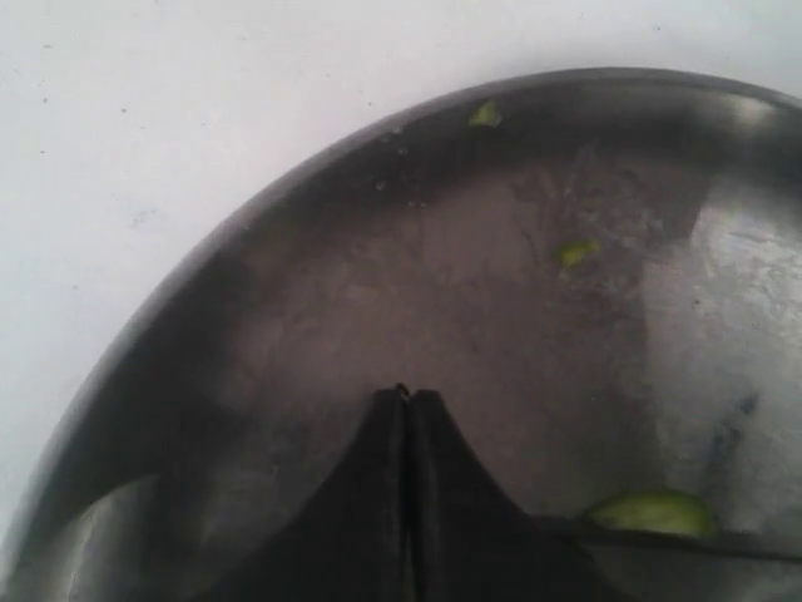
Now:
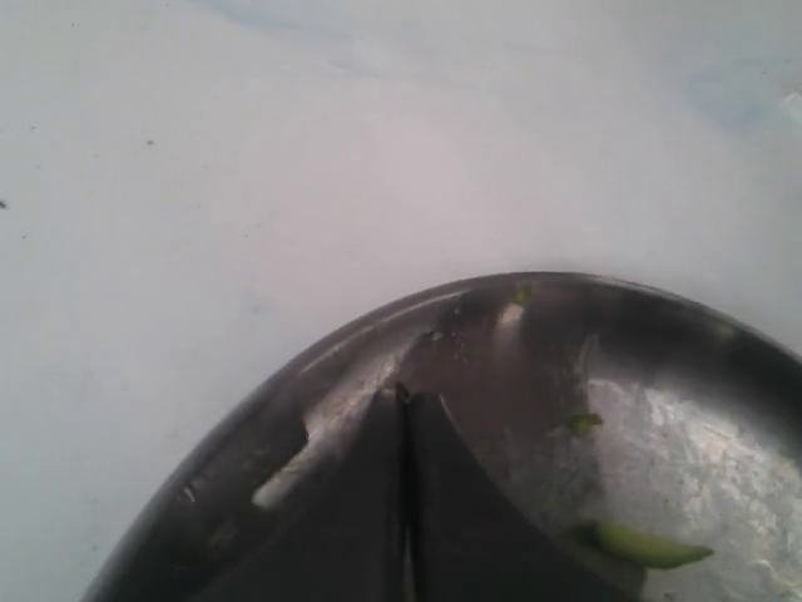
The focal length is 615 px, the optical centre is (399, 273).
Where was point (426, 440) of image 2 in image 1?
on the gripper
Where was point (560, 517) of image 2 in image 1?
[517, 403]
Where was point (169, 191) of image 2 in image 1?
[17, 116]
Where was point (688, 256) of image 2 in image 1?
[695, 40]
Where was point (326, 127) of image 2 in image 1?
out of view
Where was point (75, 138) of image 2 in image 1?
out of view
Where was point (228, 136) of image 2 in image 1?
[74, 25]
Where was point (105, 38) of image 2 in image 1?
out of view
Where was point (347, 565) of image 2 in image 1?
on the gripper
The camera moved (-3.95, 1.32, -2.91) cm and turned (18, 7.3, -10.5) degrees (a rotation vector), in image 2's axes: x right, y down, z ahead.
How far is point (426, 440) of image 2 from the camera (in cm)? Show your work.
In image 1: it moves with the camera, so can't triangulate
Estimated depth ≈ 9.5 cm
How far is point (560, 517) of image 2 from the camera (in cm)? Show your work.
In image 1: (517, 403)
Lens distortion: small
With the camera's turn undone = (517, 403) rotated by (-18, -7.3, 10.5) degrees = (400, 638)
Parallax in x = 400 - 560 = -160 px
Pixels from centre = 400 - 399 = 1 px
Depth = (focal length * move right - pixels from centre * move ahead) / parallax = (615 * (-3.95) - 1 * (-2.91)) / (-160) = (-2429.25 - (-2.91)) / (-160) = -2426.34 / (-160) = 15.2 cm
